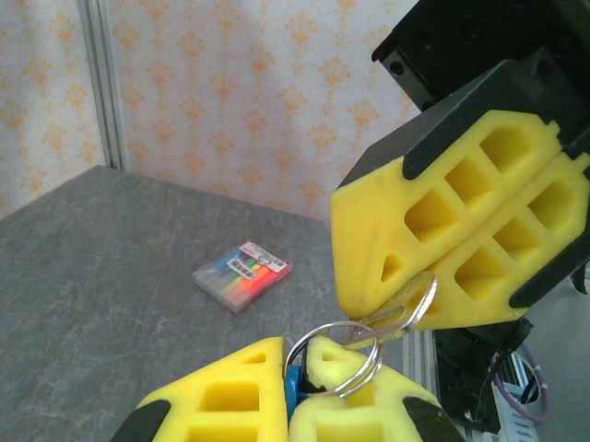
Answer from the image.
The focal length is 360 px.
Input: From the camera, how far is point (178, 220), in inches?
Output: about 27 in
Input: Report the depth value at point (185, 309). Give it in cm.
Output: about 52 cm
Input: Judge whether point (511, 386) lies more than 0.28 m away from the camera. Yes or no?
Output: yes
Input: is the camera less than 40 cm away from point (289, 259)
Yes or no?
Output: no
